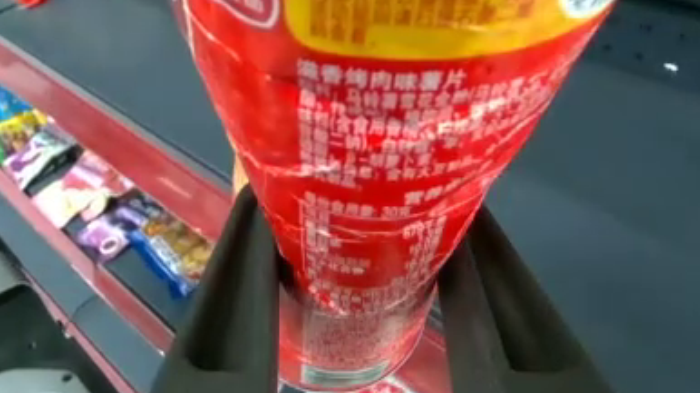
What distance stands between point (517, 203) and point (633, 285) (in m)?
0.08

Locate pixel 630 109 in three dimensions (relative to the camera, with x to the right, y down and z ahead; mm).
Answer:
(205, -64, 454)

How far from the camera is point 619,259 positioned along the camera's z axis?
0.36 meters

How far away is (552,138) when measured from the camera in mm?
433

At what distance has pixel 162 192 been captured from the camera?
16.99 inches

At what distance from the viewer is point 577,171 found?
41.0 cm

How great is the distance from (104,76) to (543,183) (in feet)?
1.25

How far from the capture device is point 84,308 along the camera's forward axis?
1299 millimetres

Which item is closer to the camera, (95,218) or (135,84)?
(135,84)

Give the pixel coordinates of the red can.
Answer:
[390, 89]

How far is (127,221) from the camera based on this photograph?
37.08 inches

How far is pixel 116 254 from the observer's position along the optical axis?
35.28 inches

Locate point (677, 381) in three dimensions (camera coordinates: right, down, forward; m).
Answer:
(0.162, 0.092, 0.303)

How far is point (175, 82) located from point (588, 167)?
1.096 ft

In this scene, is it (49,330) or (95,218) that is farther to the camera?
(95,218)

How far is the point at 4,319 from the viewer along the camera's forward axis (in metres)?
0.45

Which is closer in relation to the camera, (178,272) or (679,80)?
(679,80)
